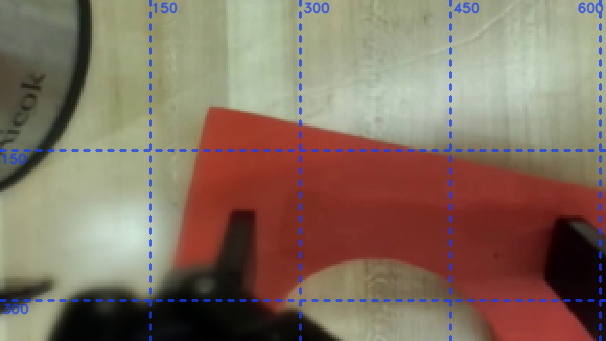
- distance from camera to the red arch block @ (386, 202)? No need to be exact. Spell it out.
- Seven inches
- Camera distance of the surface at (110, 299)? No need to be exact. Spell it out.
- Four inches
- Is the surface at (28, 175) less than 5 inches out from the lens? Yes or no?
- No
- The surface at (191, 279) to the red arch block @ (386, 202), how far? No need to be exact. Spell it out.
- Three inches
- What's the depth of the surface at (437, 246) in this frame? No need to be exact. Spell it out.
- Seven inches
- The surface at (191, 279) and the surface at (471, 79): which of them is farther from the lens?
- The surface at (471, 79)
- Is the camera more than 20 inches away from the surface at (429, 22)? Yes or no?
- No
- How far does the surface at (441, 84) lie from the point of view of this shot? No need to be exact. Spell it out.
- Eight inches
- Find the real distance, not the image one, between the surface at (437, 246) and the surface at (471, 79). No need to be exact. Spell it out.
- Three inches
